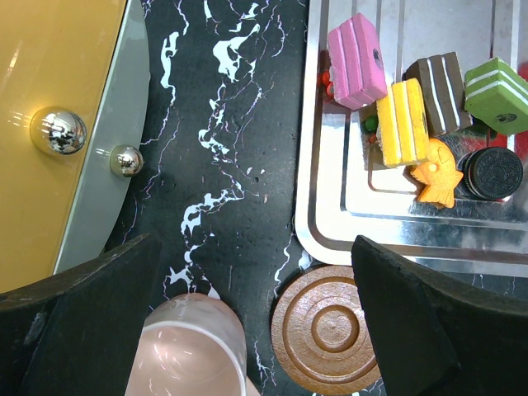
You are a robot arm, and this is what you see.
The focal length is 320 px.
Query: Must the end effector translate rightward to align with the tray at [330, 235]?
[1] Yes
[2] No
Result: 1
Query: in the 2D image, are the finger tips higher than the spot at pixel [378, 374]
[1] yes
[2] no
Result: 1
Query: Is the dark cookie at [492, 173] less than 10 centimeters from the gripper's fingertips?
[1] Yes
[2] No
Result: 2
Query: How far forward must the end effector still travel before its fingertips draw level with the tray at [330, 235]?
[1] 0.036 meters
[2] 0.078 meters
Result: 2
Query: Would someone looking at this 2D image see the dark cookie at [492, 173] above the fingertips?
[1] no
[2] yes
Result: 2
